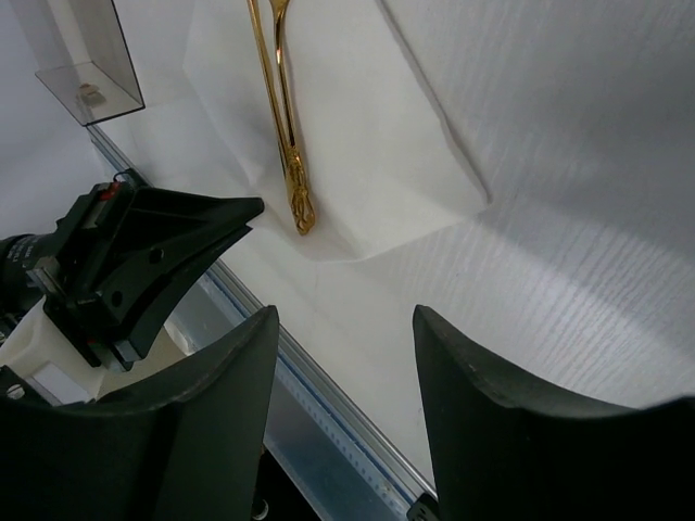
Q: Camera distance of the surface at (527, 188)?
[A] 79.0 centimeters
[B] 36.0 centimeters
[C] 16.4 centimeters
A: [C] 16.4 centimeters
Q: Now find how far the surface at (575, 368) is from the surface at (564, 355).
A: 0.7 centimeters
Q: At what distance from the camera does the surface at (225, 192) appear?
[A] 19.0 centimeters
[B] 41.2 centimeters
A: [B] 41.2 centimeters
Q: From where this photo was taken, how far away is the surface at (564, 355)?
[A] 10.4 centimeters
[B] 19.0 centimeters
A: [B] 19.0 centimeters
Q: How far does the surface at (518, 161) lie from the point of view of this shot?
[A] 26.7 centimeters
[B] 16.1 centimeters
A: [B] 16.1 centimeters
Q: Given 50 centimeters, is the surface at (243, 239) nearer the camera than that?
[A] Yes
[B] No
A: [A] Yes
